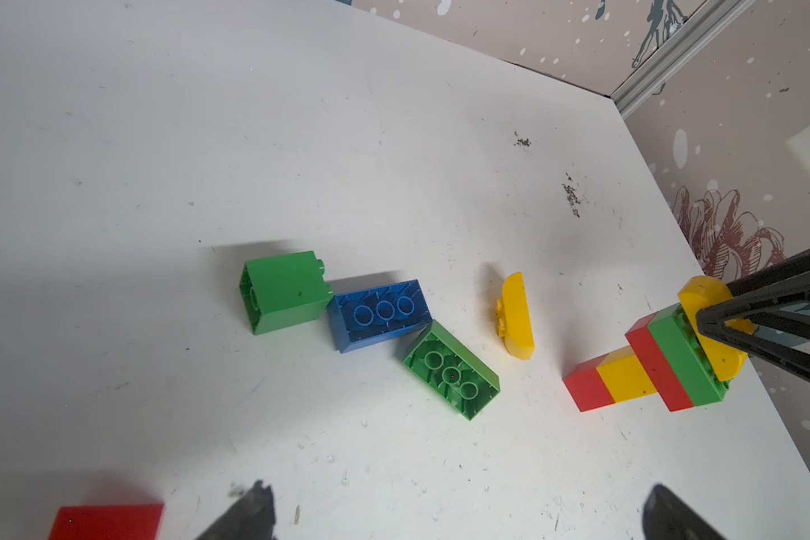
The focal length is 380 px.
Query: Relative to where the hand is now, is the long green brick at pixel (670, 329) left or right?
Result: Right
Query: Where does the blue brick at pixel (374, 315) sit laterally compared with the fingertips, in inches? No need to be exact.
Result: Left by 2in
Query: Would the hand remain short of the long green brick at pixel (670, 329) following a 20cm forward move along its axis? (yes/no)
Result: No
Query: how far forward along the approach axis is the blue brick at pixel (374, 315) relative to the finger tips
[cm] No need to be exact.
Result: 15cm
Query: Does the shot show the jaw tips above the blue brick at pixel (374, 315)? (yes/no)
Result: No
